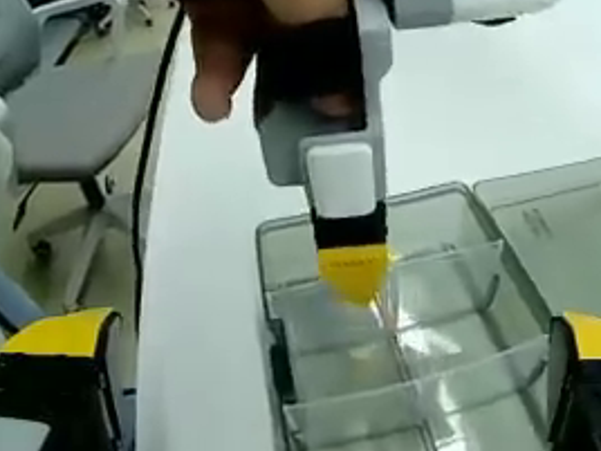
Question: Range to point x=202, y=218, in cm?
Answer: Its depth is about 32.5 centimeters.

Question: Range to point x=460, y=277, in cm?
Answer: Its depth is about 26.0 centimeters.

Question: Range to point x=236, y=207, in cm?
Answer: Its depth is about 32.8 centimeters.

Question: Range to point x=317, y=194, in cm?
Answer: Its depth is about 14.8 centimeters.

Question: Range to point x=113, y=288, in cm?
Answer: Its depth is about 123.2 centimeters.

